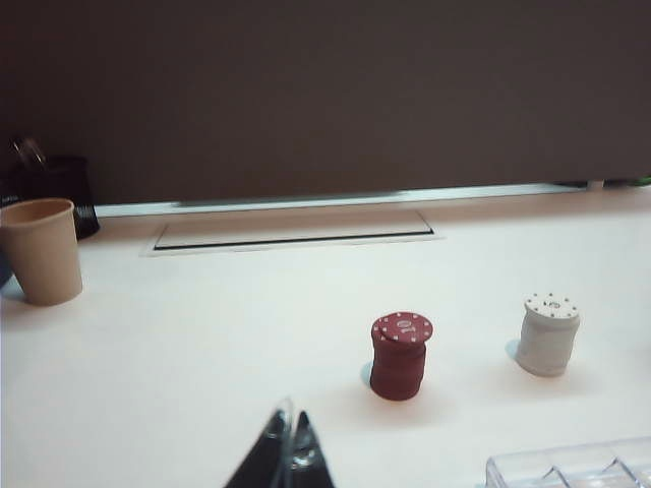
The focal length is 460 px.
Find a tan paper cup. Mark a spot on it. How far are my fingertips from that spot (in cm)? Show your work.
Where the fingertips would meet: at (289, 430), depth ≈ 9.5 cm
Tan paper cup: at (41, 251), depth ≈ 45.4 cm
Forward = object depth - fingertip depth = 45.4 - 9.5 = 35.9 cm
Right of the fingertips ≈ -27.7 cm
Down from the fingertips ≈ -3.2 cm
Total distance = √(forward² + right² + down²) = √(35.9² + (-27.7)² + (-3.2)²) = 45.5 cm
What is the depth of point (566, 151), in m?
0.733
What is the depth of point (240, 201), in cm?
74.2
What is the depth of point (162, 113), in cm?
64.3
